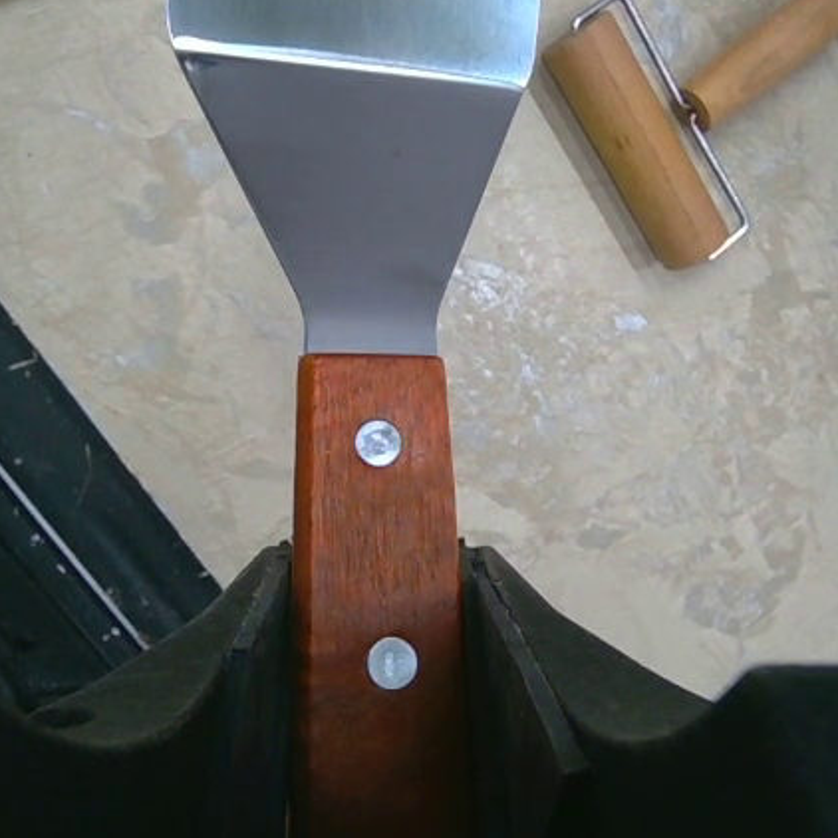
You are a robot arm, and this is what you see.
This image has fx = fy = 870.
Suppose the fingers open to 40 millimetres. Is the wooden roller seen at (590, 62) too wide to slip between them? no
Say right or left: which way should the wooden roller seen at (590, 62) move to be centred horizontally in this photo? left
